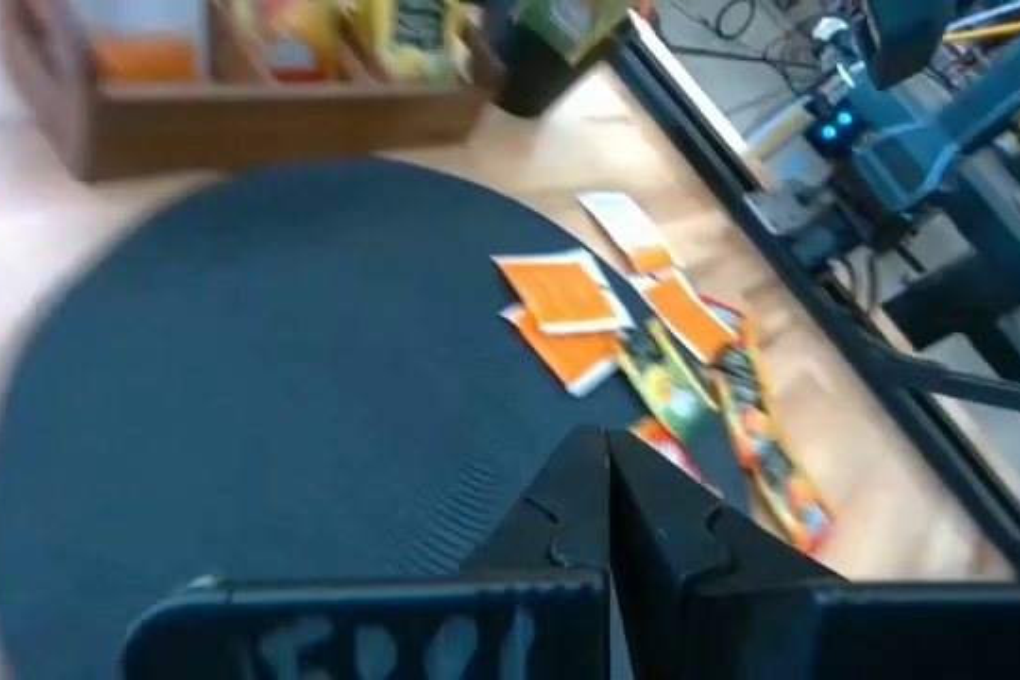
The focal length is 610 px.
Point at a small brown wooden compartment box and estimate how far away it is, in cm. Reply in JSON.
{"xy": [240, 121], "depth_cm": 30.2}
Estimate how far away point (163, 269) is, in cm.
26.2
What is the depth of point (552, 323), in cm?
37.4
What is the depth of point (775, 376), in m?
0.510
